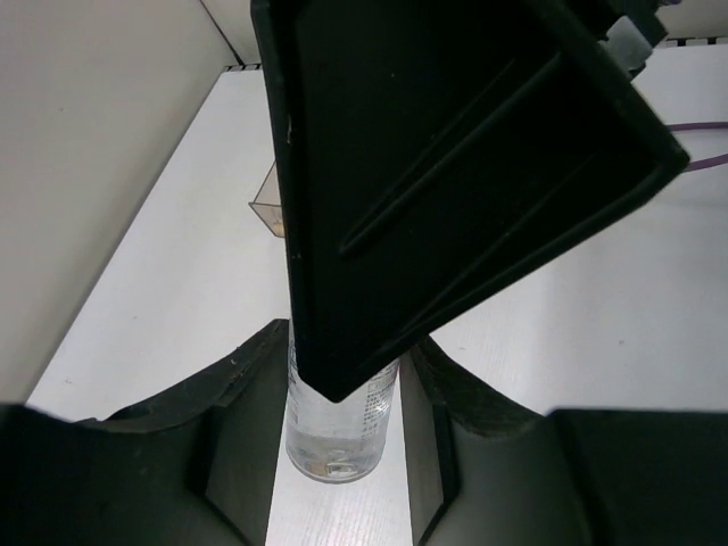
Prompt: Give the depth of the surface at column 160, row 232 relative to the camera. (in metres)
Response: 0.594 m

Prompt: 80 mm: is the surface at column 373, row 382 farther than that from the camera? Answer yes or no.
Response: yes

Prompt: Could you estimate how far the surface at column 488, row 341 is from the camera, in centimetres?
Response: 40.0 cm

